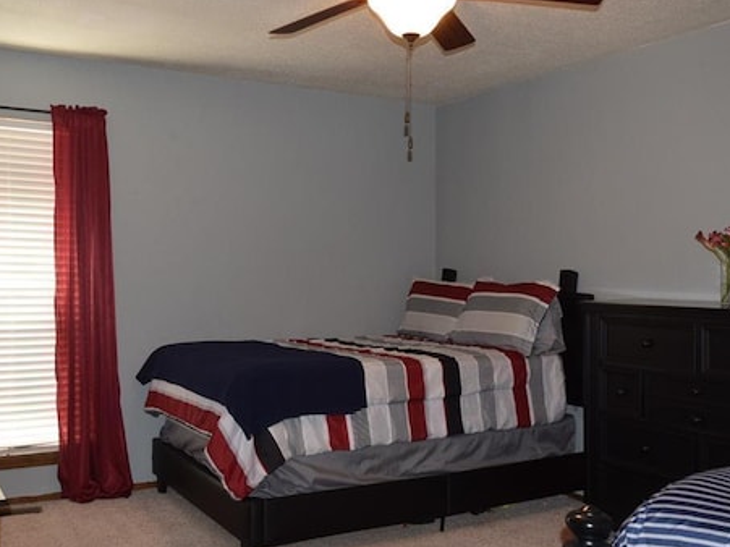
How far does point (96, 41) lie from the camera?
4.10 meters

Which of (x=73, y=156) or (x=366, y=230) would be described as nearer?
(x=73, y=156)

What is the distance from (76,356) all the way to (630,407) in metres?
2.79

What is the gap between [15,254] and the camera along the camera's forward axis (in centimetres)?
428

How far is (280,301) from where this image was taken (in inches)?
199

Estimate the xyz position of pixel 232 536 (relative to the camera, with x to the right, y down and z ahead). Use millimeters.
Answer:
(-599, 1187, 3679)

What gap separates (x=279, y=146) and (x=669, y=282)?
2.40 m

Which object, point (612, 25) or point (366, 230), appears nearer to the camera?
point (612, 25)

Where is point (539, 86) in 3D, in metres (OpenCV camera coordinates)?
(1.02, -1.09, 4.85)

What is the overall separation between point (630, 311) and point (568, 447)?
0.97 m

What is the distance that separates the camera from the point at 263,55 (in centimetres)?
438

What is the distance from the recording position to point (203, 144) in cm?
482

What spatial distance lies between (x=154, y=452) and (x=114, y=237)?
1.22 metres

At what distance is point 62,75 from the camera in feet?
14.5

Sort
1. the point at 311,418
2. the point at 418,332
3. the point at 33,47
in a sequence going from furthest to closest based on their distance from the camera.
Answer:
the point at 418,332, the point at 33,47, the point at 311,418

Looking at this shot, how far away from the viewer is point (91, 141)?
4.41 meters

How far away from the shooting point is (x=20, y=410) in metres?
4.30

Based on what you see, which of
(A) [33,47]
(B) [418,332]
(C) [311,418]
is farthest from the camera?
(B) [418,332]

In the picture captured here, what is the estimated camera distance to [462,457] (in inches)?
153

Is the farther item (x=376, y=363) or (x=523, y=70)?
(x=523, y=70)

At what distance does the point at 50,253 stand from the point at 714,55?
136 inches

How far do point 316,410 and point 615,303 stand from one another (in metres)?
1.43

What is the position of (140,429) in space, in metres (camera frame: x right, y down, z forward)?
(-1.28, 0.89, 4.63)
